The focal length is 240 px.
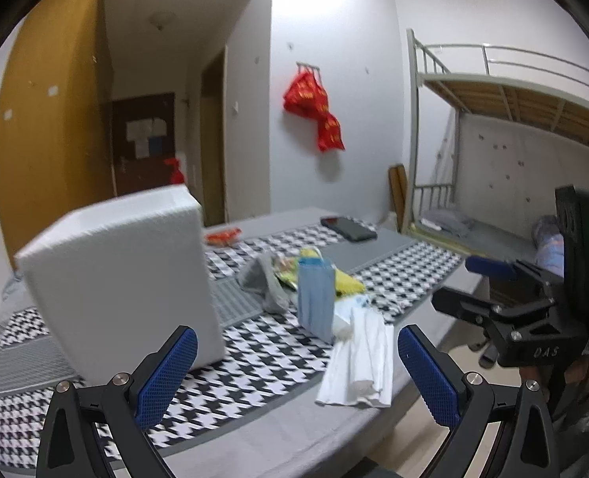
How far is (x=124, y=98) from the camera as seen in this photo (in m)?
2.496

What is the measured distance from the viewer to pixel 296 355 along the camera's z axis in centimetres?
22.8

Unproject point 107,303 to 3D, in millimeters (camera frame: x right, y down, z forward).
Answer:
(-152, 49, 149)

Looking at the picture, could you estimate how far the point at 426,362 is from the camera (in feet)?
0.261

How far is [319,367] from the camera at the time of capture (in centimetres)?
21.2

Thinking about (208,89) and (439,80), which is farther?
(208,89)

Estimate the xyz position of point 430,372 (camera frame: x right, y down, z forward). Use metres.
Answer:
(0.055, 0.053, 0.076)

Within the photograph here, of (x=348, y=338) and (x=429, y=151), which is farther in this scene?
(x=429, y=151)

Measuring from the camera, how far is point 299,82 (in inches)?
48.50

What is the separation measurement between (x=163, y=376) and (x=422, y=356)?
0.338 feet

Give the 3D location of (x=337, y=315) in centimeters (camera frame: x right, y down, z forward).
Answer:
(4.8, 8.5, 25.9)

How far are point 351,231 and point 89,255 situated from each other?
1.657 feet

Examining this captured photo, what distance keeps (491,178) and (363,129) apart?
1.172 m

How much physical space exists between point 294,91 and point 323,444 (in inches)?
59.65

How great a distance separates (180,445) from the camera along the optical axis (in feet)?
0.399

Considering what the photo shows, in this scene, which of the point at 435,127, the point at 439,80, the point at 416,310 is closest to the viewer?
the point at 416,310

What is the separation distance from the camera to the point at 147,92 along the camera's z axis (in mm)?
2674

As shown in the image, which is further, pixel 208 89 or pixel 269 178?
pixel 208 89

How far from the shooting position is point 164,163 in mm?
3237

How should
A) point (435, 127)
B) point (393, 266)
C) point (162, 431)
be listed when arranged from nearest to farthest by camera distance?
point (162, 431) → point (393, 266) → point (435, 127)

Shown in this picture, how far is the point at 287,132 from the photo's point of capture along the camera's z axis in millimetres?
1386

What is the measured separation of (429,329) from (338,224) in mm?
376

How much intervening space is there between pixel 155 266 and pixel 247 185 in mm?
1356
